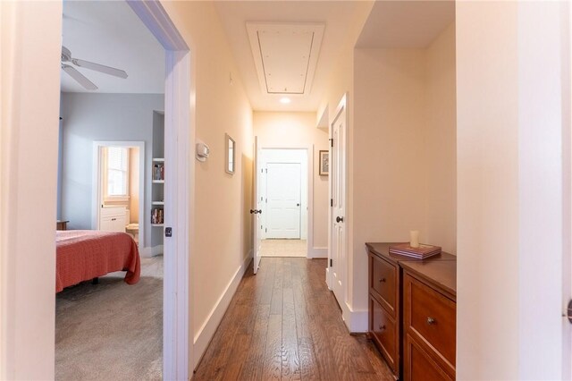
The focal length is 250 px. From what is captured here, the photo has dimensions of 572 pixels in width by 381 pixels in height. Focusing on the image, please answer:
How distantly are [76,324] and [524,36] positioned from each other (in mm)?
3048

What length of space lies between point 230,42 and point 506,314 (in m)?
2.68

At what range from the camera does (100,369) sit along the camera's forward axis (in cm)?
155

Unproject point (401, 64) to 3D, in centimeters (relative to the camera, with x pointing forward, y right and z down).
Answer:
(199, 92, -99)

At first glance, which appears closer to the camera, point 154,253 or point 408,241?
point 408,241

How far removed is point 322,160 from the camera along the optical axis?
14.1 ft

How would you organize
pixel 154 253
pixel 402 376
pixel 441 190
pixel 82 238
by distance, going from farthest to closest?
1. pixel 154 253
2. pixel 82 238
3. pixel 441 190
4. pixel 402 376

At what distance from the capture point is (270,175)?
6.71 meters

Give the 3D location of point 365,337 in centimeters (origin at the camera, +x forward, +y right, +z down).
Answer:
(189, 60, 111)

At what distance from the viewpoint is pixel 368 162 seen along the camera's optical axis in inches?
78.5

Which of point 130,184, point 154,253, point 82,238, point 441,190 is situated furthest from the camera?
point 130,184

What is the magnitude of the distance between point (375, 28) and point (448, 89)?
653 millimetres

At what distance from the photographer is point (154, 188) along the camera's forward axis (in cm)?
443

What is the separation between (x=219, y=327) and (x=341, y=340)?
37.7 inches

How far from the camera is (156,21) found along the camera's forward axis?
115cm

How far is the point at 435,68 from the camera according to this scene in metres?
1.87

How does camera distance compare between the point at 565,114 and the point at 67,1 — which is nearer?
the point at 565,114

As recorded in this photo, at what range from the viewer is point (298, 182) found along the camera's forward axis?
6746 mm

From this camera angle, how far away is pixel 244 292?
9.17 ft

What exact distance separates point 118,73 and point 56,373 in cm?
272

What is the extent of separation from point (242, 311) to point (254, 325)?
0.96 feet

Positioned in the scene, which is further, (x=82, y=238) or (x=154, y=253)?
(x=154, y=253)

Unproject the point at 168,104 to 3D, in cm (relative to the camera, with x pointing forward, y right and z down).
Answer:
(138, -65, -47)
